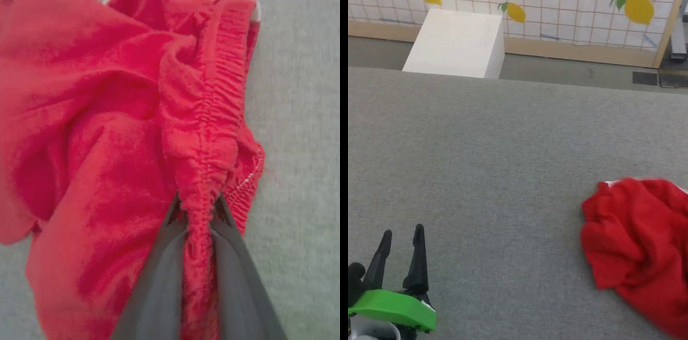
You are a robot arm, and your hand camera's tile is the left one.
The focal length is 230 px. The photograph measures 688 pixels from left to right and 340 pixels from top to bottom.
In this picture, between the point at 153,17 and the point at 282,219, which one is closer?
the point at 282,219

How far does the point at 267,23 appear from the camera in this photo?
146 millimetres

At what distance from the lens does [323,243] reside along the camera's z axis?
100 mm

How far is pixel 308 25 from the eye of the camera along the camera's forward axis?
13.6 centimetres

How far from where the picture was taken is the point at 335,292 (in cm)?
9.4

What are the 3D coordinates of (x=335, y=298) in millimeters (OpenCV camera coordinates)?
(72, 56, 93)

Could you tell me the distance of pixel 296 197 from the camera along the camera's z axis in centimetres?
10.9

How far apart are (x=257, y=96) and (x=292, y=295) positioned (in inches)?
4.10

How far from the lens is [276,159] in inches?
4.59

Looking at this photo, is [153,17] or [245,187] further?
[153,17]

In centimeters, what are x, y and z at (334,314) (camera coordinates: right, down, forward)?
(7.0, 6.2, 9.2)

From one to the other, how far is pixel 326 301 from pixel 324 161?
0.209ft

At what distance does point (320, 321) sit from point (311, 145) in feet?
0.266

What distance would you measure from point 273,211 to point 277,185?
0.045ft

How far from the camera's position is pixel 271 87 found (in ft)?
0.425

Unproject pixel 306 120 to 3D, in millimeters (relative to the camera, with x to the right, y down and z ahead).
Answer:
(73, -26, 118)

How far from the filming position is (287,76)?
129 mm

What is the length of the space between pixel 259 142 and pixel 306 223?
0.047 m

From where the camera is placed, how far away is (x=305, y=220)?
4.12 inches

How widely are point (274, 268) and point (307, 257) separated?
0.61 inches
